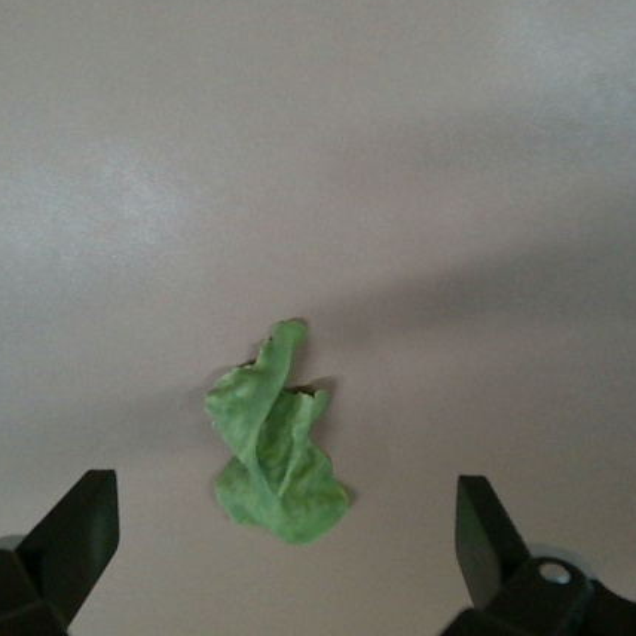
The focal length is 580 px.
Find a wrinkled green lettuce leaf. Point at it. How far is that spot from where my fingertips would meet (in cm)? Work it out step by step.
Where the fingertips would meet: pixel (288, 503), depth: about 16.4 cm
Wrinkled green lettuce leaf: pixel (278, 486), depth: about 29.5 cm
Ahead = object depth - fingertip depth = 29.5 - 16.4 = 13.1 cm
Right of the fingertips: about -1.3 cm
Down from the fingertips: about 4.1 cm
Distance = sqrt(ahead^2 + right^2 + down^2) = sqrt(13.1^2 + (-1.3)^2 + 4.1^2) = 13.8 cm
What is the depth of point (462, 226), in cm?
30.8
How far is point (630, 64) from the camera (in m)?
0.29
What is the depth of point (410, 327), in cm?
31.8
